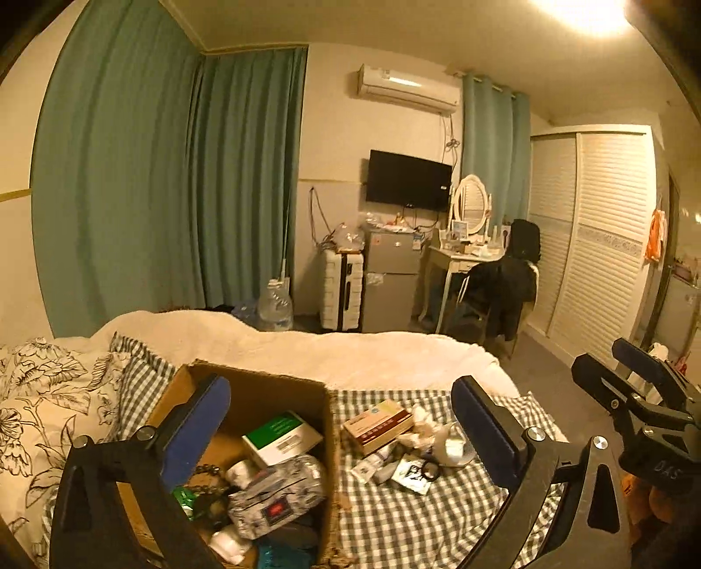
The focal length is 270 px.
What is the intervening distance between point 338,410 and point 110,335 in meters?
0.58

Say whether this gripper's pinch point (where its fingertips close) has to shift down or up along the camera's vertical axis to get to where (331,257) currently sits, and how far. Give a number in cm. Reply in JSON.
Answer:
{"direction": "up", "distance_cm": 31.7}

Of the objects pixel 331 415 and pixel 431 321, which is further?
pixel 431 321

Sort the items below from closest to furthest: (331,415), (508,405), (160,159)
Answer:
(331,415) < (508,405) < (160,159)

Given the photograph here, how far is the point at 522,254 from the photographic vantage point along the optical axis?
2044 mm

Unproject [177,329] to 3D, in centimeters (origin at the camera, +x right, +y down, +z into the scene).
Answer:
(-39.4, 7.1, 56.8)

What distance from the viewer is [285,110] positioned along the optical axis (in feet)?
5.75

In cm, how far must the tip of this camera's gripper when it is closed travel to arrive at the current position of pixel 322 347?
54.6

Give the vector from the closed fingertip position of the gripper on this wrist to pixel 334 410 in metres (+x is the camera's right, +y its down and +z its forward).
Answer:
(-0.006, 0.100, 0.179)

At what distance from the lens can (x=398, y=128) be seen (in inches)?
73.38

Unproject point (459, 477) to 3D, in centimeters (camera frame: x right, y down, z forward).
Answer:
(19.4, 28.7, 33.5)

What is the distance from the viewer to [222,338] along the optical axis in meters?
0.61

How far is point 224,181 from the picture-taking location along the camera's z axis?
1.90 metres

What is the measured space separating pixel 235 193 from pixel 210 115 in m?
0.76

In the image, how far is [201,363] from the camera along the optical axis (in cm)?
35.9

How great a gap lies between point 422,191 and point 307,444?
2.14m

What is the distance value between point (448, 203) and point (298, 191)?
4.144 feet

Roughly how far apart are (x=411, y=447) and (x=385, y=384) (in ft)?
0.56

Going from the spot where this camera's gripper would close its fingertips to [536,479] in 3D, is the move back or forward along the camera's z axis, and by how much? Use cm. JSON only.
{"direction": "back", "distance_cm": 8.5}

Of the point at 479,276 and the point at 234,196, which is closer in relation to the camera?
the point at 479,276

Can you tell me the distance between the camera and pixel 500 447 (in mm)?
67

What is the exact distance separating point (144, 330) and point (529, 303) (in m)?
1.87

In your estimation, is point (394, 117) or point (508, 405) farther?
point (394, 117)

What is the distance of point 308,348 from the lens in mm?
663

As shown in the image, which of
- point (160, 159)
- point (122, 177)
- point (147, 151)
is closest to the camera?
point (122, 177)

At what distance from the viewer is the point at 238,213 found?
2.04 m

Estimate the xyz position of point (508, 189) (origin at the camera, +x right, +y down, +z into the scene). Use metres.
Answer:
(1.614, -1.058, 2.050)
